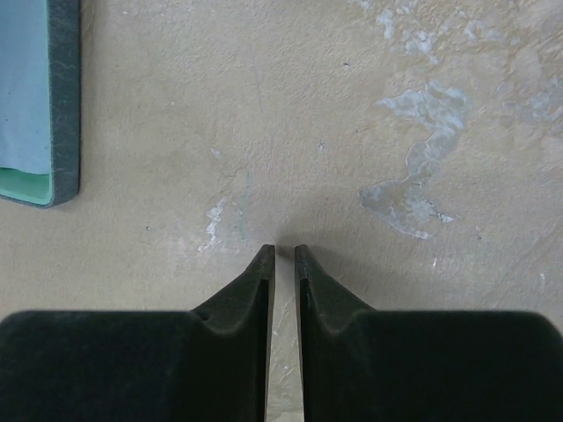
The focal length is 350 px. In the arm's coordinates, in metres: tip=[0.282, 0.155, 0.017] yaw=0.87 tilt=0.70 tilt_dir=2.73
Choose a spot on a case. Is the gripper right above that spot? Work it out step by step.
Case: at (40, 98)
Going straight down, the gripper lands at: (287, 247)
Error right in the image ~ -0.112 m
Error up in the image ~ 0.066 m
Image right, in the arm's axes = (cos(yaw), sin(yaw)) = (cos(0.87), sin(0.87)) = (0.645, 0.764)
Image up, in the arm's axes = (-sin(yaw), cos(yaw)) = (-0.764, 0.645)
Move = error right * image right + error up * image up = -0.112 * (0.645, 0.764) + 0.066 * (-0.764, 0.645) = (-0.123, -0.043) m
Target = tip + move = (0.282, 0.155) + (-0.123, -0.043) = (0.159, 0.112) m
Length of the move = sqrt((-0.123)**2 + (-0.043)**2) = 0.130 m
Lined up (within 0.02 m)? 0.130 >= 0.02, so no
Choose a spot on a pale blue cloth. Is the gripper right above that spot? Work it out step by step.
Pale blue cloth: at (23, 79)
Going straight down, the gripper lands at: (287, 247)
Error right in the image ~ -0.118 m
Error up in the image ~ 0.075 m
Image right, in the arm's axes = (cos(yaw), sin(yaw)) = (cos(0.87), sin(0.87)) = (0.645, 0.764)
Image up, in the arm's axes = (-sin(yaw), cos(yaw)) = (-0.764, 0.645)
Move = error right * image right + error up * image up = -0.118 * (0.645, 0.764) + 0.075 * (-0.764, 0.645) = (-0.133, -0.042) m
Target = tip + move = (0.282, 0.155) + (-0.133, -0.042) = (0.149, 0.113) m
Length of the move = sqrt((-0.133)**2 + (-0.042)**2) = 0.139 m
Lined up (within 0.02 m)? 0.139 >= 0.02, so no
